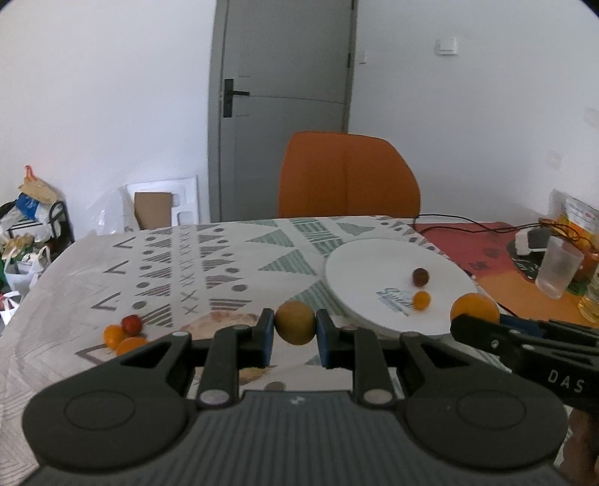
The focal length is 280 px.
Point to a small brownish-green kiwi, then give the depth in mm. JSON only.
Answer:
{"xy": [295, 322], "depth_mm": 138}

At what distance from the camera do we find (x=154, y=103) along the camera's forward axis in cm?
128.4

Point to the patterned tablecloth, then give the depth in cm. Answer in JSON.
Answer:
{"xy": [225, 262], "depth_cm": 39.0}

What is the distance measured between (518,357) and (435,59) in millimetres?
1270

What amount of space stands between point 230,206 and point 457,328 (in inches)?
65.90

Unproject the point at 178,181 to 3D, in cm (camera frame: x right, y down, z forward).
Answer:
(-71.1, -41.4, 152.3)

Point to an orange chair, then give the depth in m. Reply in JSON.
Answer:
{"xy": [348, 176], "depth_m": 0.838}

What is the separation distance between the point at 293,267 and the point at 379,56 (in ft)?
4.83

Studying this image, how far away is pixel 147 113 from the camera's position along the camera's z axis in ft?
4.25

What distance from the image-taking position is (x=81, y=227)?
142.7cm

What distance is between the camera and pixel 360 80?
1.46 meters

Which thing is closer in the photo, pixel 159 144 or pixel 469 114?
pixel 469 114

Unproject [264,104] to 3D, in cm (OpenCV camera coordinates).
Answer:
(-19.5, -86.0, 148.1)

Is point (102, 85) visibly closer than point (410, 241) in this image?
No

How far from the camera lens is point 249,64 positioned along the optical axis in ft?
4.39

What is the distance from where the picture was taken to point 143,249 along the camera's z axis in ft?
1.34

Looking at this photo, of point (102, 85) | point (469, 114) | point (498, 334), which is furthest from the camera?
point (102, 85)

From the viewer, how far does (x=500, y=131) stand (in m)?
0.69

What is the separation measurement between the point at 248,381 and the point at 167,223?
1.56 m

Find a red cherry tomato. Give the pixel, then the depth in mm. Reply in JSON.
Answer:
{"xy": [131, 323], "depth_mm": 247}

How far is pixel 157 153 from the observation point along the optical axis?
142.2 centimetres
